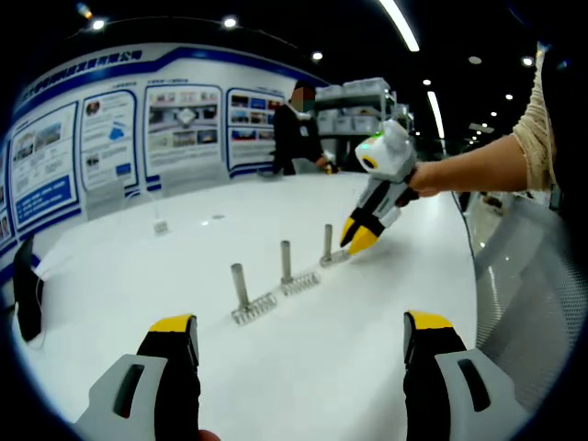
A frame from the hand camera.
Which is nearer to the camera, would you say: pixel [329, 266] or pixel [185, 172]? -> pixel [329, 266]
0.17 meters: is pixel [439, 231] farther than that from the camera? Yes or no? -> yes
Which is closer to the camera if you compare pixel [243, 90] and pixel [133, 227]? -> pixel [133, 227]
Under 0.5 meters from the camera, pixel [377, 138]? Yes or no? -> yes
